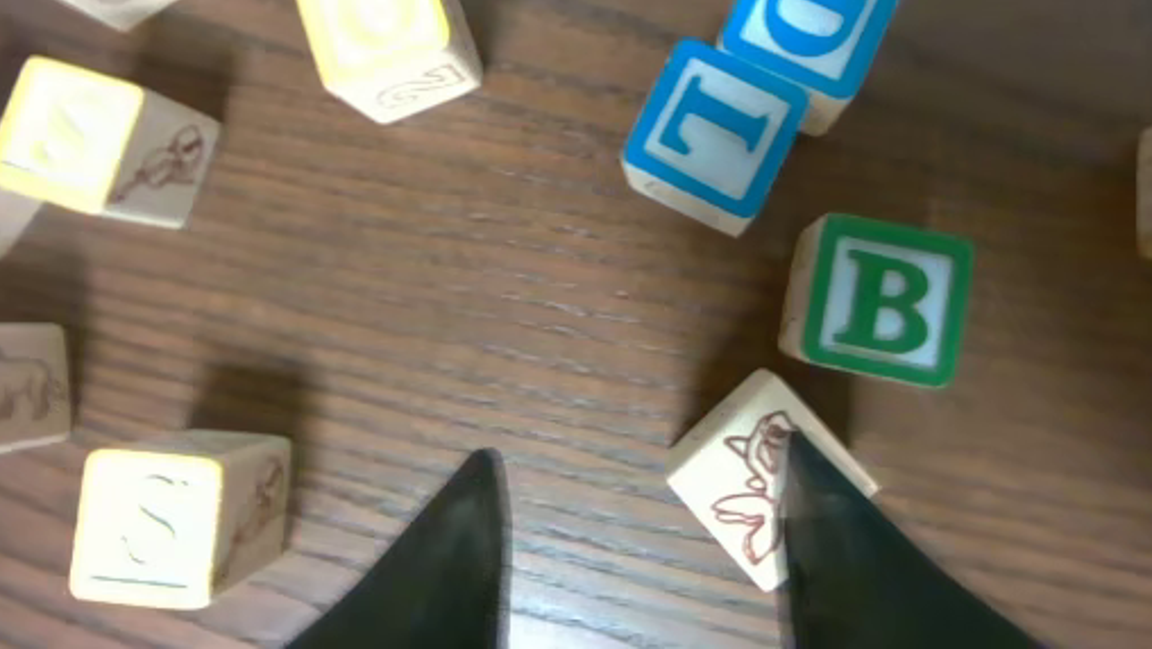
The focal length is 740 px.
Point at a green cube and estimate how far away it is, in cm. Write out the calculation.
Position in the image: (878, 273)
Edges: (862, 372), (892, 225)
Span in pixels = √((892 - 862)² + (372 - 225)²) = 150 px
Physical span ≈ 2.9 cm
Depth = focal length × physical span / span in pixels = 740 × 2.9 / 150 = 14.3 cm
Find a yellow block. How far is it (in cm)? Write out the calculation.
Position in the image: (71, 114)
Edges: (41, 197), (87, 72)
Span in pixels = √((87 - 41)² + (197 - 72)²) = 133 px
Physical span ≈ 3.0 cm
Depth = focal length × physical span / span in pixels = 740 × 3.0 / 133 = 16.7 cm
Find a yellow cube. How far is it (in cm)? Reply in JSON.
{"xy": [182, 500], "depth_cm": 15.1}
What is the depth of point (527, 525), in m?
0.174
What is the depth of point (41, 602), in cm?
18.0
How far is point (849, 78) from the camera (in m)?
0.150
